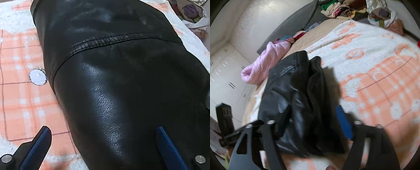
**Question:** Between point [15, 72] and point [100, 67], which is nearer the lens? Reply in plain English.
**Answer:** In the depth comparison of point [100, 67] and point [15, 72], the closer one is point [100, 67].

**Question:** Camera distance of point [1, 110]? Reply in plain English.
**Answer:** Looking through the camera, point [1, 110] is about 149 millimetres away.

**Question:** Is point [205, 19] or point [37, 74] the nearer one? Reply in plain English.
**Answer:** Of point [205, 19] and point [37, 74], nearest the camera position is point [37, 74].

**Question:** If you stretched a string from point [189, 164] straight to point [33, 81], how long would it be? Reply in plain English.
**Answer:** As the crow flies, point [189, 164] to point [33, 81] is 192 millimetres.

